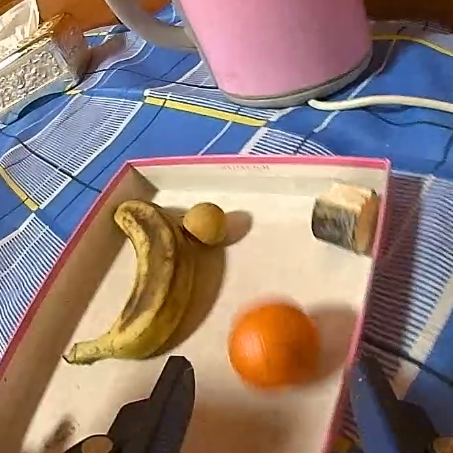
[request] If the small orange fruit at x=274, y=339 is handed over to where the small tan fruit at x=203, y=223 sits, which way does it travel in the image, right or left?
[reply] left
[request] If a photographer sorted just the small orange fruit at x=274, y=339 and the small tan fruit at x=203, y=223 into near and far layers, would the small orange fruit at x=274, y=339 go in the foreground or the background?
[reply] the foreground
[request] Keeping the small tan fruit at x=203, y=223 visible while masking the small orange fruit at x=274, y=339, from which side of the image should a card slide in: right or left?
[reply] right
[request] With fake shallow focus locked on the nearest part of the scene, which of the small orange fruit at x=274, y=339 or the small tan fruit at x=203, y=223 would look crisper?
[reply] the small orange fruit
